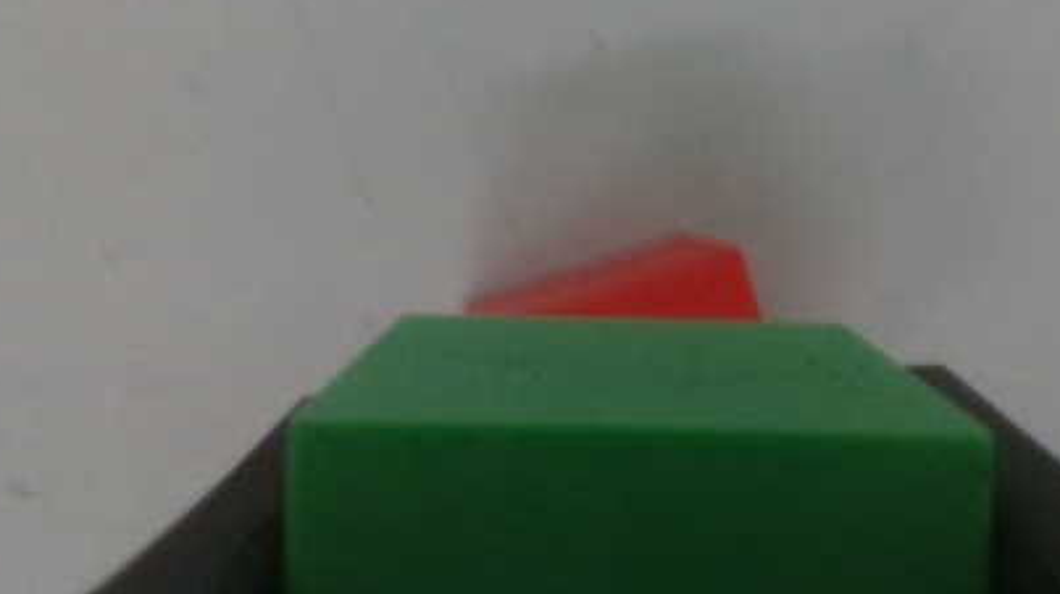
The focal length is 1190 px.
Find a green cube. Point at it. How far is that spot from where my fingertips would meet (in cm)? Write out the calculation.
Where the fingertips would meet: pixel (628, 476), depth ≈ 11.9 cm
Green cube: pixel (608, 479), depth ≈ 10.0 cm
Ahead = object depth − fingertip depth = 10.0 − 11.9 = -1.9 cm
Right of the fingertips ≈ -0.2 cm
Down from the fingertips ≈ -0.5 cm
Total distance = √(ahead² + right² + down²) = √((-1.9)² + (-0.2)² + (-0.5)²) = 2.0 cm
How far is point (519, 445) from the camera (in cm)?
10.0
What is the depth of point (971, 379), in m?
0.270
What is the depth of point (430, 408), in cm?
10.5
